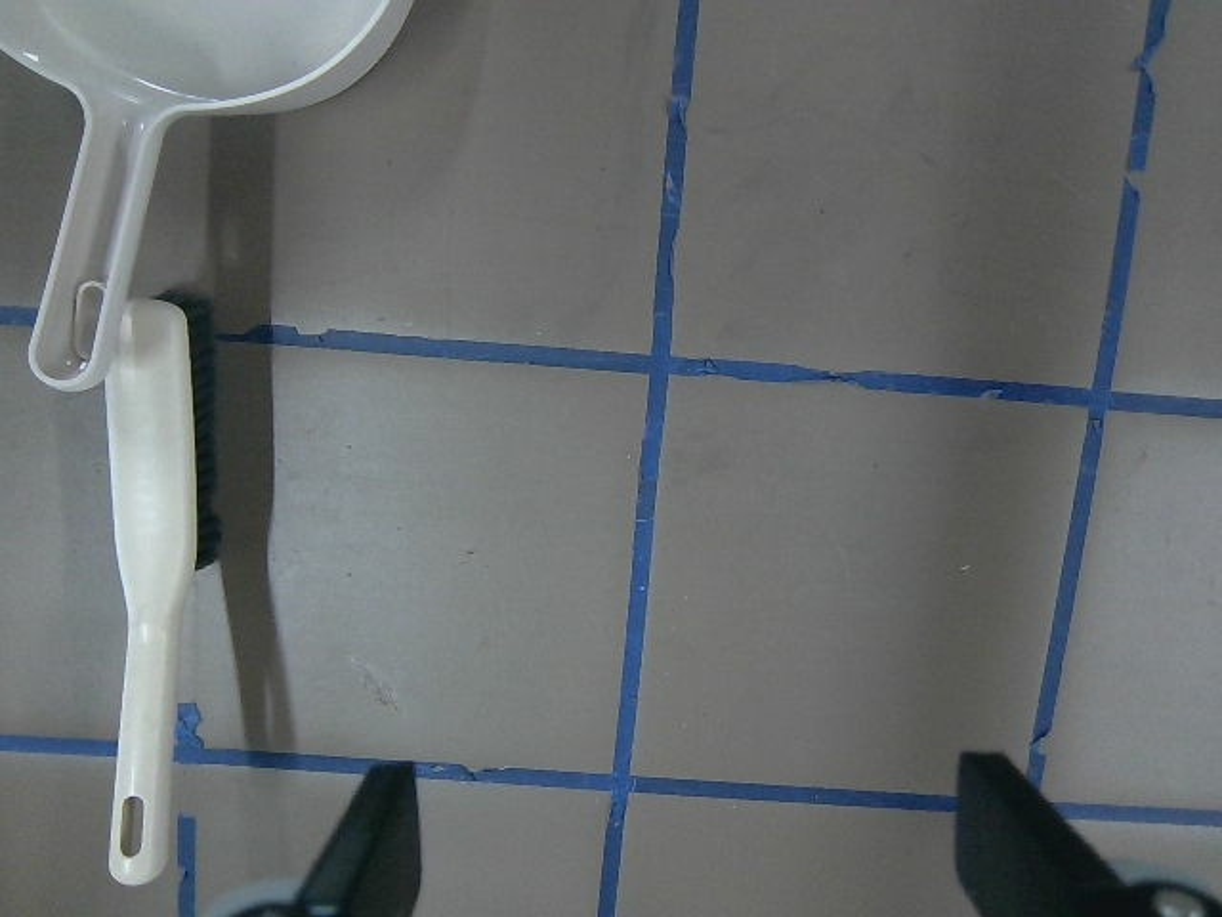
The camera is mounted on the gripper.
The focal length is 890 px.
Give an estimate of the overall length of the handle located at 73,339. I need it in cm. Leave out the unit.
13.0

the depth at the handle located at 73,339? I need it in cm. Leave out the unit.
38.0

